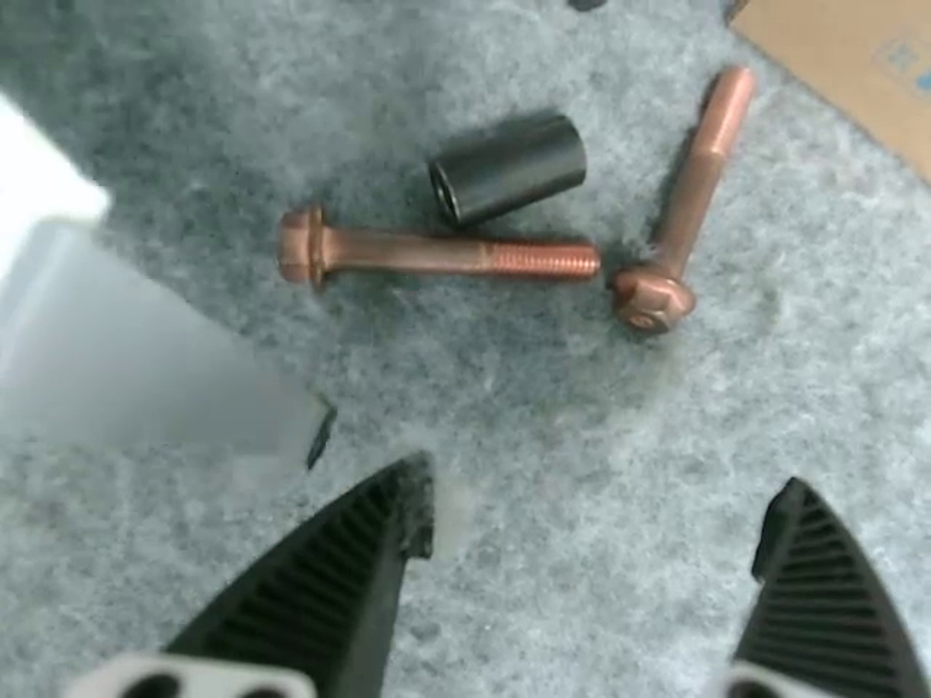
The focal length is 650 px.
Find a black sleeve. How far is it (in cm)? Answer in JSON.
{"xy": [511, 167], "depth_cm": 15.1}
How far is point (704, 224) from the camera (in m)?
0.17
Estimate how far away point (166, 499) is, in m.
0.14
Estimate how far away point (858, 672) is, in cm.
7.8
